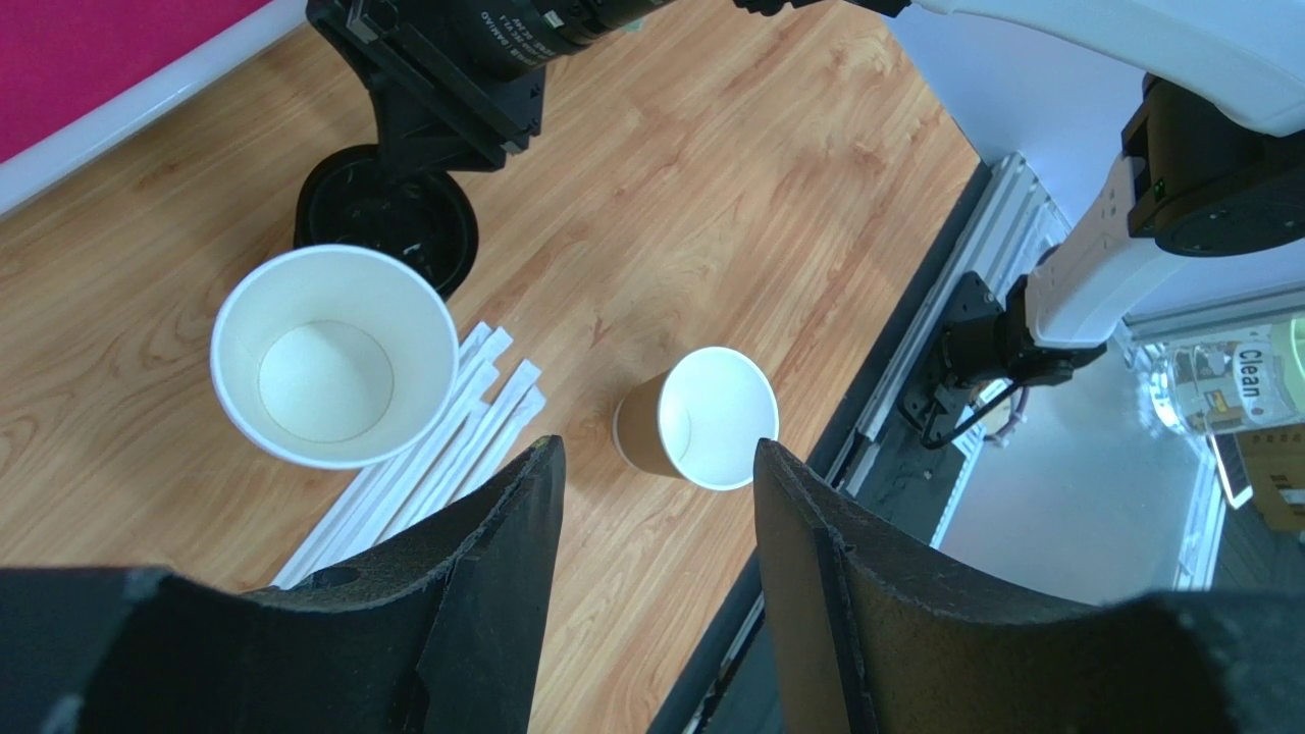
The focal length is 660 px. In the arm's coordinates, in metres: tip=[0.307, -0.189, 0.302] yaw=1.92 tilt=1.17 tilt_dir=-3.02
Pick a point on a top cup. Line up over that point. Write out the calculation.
Top cup: at (332, 355)
Spot straight below the gripper: (431, 501)
Error right in the image ≈ -0.065 m
Error up in the image ≈ 0.068 m
Image right, in the arm's axes = (cos(yaw), sin(yaw)) = (cos(1.92), sin(1.92)) = (-0.342, 0.940)
Image up, in the arm's axes = (-sin(yaw), cos(yaw)) = (-0.940, -0.342)
Move = error right · image right + error up · image up = -0.065 · (-0.342, 0.940) + 0.068 · (-0.940, -0.342) = (-0.042, -0.084) m
New position = tip + move = (0.307, -0.189) + (-0.042, -0.084) = (0.265, -0.273) m
Distance to move = √((-0.042)² + (-0.084)²) = 0.094 m
Already lined up (within 0.02 m)? 0.094 ≥ 0.02, so no
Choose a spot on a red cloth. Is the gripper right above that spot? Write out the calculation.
Red cloth: at (84, 47)
Spot straight below the gripper: (431, 501)
Error right in the image ≈ -0.176 m
Error up in the image ≈ 0.181 m
Image right, in the arm's axes = (cos(yaw), sin(yaw)) = (cos(1.92), sin(1.92)) = (-0.342, 0.940)
Image up, in the arm's axes = (-sin(yaw), cos(yaw)) = (-0.940, -0.342)
Move = error right · image right + error up · image up = -0.176 · (-0.342, 0.940) + 0.181 · (-0.940, -0.342) = (-0.110, -0.227) m
New position = tip + move = (0.307, -0.189) + (-0.110, -0.227) = (0.197, -0.416) m
Distance to move = √((-0.110)² + (-0.227)²) = 0.252 m
Lined up (within 0.02 m)? 0.252 ≥ 0.02, so no
